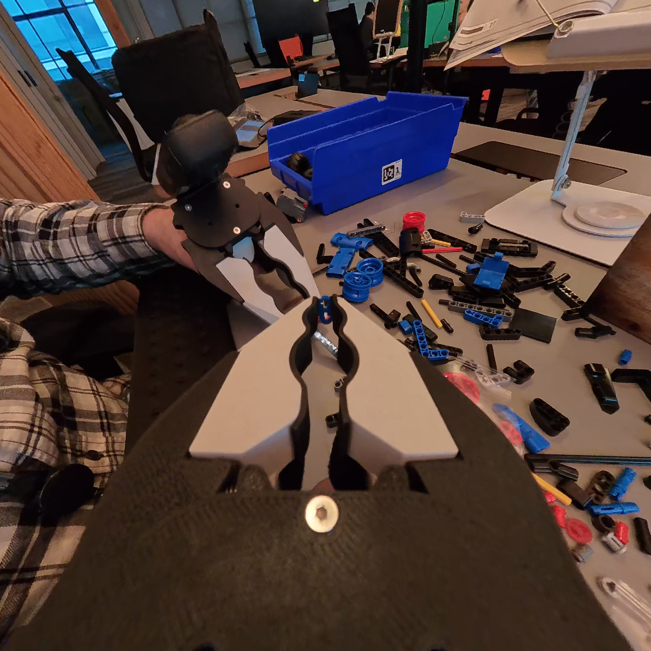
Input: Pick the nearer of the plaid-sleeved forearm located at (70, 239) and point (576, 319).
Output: point (576, 319)
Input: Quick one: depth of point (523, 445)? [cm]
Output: 18.4
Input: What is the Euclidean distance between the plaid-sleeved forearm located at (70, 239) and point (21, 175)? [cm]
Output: 31.8
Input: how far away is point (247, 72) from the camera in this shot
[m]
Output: 1.779
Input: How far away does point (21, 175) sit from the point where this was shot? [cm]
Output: 46.0
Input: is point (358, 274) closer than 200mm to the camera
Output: no
